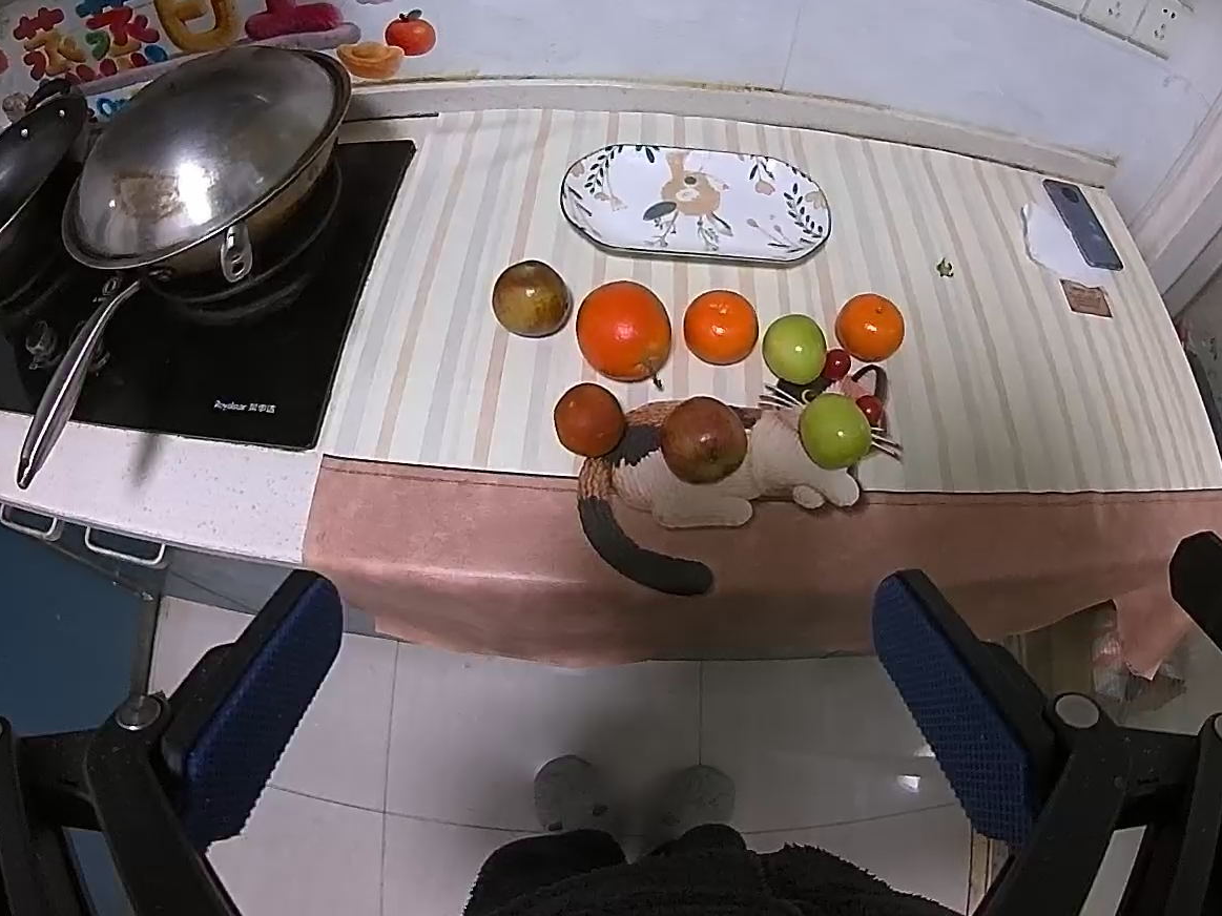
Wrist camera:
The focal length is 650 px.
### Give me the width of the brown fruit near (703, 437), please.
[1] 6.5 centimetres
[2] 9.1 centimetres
1

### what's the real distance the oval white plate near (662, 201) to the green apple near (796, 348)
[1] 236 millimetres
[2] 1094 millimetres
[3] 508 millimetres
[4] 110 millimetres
1

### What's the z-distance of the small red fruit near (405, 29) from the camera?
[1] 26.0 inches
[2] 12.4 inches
1

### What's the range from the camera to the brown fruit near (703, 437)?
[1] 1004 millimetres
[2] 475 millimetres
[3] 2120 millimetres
2

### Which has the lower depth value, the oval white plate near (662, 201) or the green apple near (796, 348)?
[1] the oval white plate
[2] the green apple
2

